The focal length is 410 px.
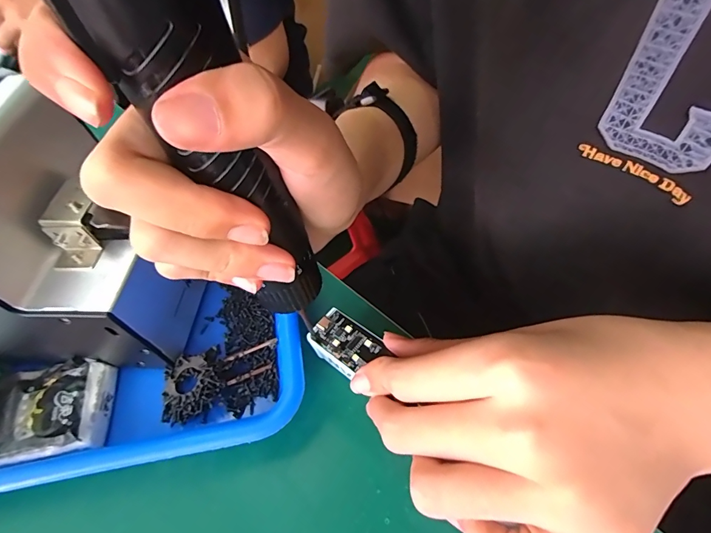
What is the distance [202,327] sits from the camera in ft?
0.959

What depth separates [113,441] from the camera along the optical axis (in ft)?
0.822

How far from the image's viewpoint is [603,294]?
0.290 m

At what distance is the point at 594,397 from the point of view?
14.8 centimetres

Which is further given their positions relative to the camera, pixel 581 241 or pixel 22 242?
pixel 581 241

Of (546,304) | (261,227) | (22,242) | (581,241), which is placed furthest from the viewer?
(546,304)

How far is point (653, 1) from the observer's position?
0.179m

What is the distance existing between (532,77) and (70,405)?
0.339m

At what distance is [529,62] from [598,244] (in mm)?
128

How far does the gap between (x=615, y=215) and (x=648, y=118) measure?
6.5cm

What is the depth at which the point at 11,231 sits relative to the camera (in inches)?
8.65

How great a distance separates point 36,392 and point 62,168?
0.462 feet

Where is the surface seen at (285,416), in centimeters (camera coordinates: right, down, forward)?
(-3.8, 8.3, 22.5)

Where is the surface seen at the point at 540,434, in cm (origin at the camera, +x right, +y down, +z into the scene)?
(6.2, 5.7, 13.9)

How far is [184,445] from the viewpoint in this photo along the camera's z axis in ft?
0.734

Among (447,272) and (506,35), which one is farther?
(447,272)

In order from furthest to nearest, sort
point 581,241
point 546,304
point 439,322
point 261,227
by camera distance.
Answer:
point 439,322, point 546,304, point 581,241, point 261,227

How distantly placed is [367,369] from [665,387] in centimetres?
12.4

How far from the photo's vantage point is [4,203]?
21.6 cm

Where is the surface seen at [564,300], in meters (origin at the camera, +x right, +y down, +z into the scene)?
(0.156, 0.026, 0.309)

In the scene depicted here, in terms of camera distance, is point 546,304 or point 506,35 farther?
point 546,304

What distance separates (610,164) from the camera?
0.248m

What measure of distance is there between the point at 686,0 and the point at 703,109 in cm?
5.1
